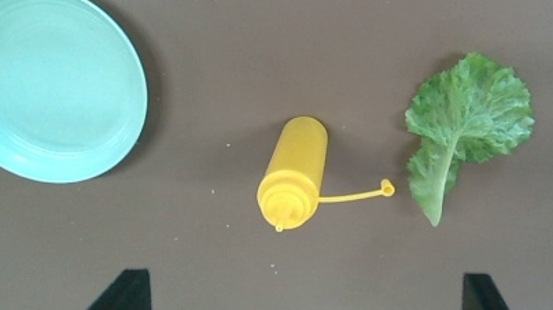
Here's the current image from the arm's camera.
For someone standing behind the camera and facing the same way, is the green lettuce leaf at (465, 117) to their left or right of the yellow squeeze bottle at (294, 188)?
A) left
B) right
B
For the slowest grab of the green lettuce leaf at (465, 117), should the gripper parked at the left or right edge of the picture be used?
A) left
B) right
A
